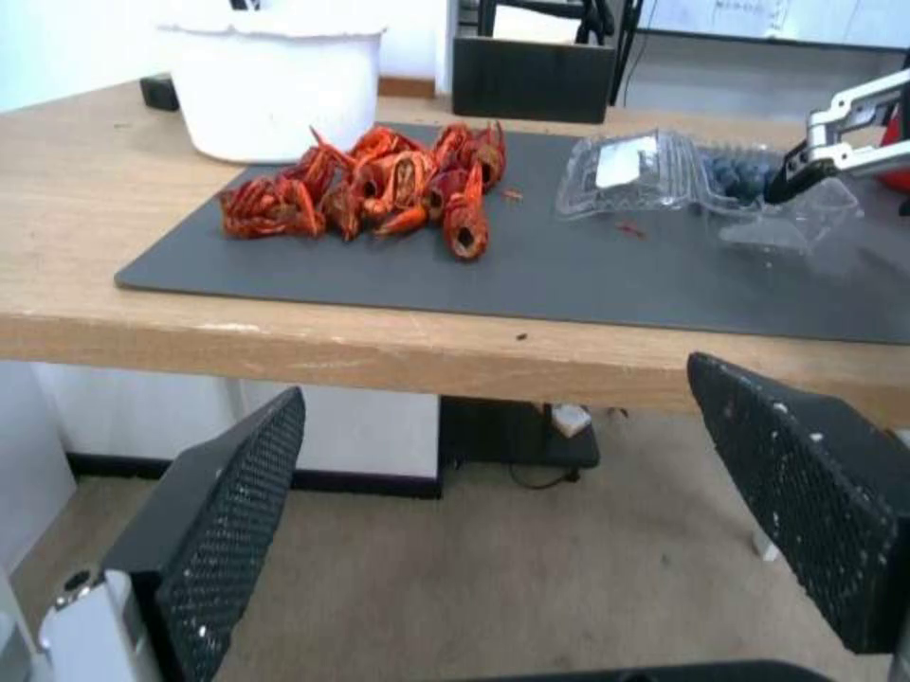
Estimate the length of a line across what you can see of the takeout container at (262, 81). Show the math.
Real size ≈ 19.4 cm
Opposite edges: (173, 79), (377, 85)
Size in pixels = √((377 - 173)² + (85 - 79)²) = 204 px
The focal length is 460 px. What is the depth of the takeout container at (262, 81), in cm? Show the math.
Depth = focal length · real size / size in pixels = 460 · 19.4 / 204 = 43.7 cm
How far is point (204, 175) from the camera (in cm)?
42.3
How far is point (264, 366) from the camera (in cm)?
26.8
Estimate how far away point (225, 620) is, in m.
0.077
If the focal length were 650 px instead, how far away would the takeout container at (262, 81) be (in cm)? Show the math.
Depth = focal length · real size / size in pixels = 650 · 19.4 / 204 = 61.8 cm
